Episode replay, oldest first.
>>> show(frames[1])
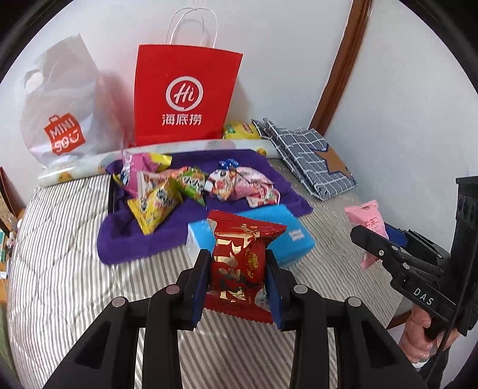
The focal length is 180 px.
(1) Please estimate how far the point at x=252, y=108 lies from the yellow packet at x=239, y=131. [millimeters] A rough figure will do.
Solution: Roughly 130 millimeters
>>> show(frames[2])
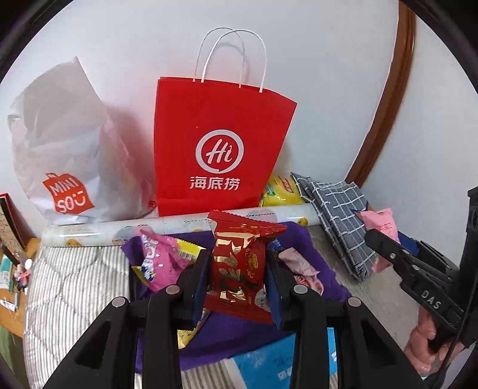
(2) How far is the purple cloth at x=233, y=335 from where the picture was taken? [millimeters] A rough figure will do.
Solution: Roughly 215 millimeters
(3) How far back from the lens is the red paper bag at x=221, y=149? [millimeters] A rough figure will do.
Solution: Roughly 303 millimeters
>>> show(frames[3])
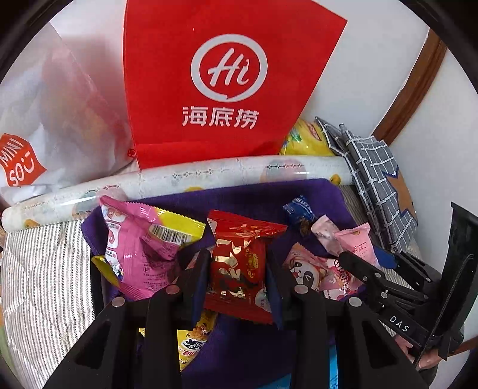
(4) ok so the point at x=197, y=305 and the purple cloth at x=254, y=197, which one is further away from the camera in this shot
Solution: The purple cloth at x=254, y=197
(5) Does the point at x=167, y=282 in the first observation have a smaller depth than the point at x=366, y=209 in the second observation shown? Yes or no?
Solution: Yes
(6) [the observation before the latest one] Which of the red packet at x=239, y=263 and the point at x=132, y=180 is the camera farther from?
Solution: The point at x=132, y=180
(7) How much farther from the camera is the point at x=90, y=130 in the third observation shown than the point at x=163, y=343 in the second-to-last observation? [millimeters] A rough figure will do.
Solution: 110 millimeters
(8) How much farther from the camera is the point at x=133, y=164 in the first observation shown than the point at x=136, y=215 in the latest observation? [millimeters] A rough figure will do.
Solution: 124 millimeters
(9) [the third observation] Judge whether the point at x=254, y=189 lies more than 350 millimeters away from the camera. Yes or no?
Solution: No
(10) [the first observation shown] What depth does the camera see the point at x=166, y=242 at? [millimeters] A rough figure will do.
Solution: Roughly 229 millimeters
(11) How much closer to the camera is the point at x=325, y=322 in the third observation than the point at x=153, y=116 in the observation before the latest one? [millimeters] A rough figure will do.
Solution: 258 millimeters
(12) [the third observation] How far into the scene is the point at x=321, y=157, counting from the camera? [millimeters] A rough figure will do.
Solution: Roughly 293 millimeters
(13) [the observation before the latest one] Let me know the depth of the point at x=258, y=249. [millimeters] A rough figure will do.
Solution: Roughly 104 millimeters
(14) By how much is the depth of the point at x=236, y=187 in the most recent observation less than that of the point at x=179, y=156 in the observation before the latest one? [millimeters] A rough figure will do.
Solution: 73 millimeters
